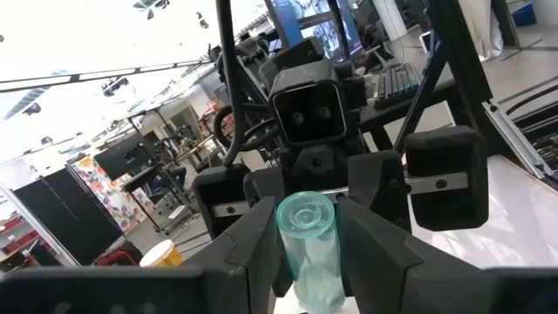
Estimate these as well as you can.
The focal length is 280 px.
### What's the distance from my viewpoint to point (x=23, y=151)?
3.76 m.

### point (x=511, y=98) vs point (x=38, y=117), which is further away
Point (x=38, y=117).

### How far are point (x=134, y=219) and point (x=321, y=18) from each other?
4.54 m.

### How far apart, point to point, are point (x=306, y=44) and point (x=38, y=117)?
4.99 m.

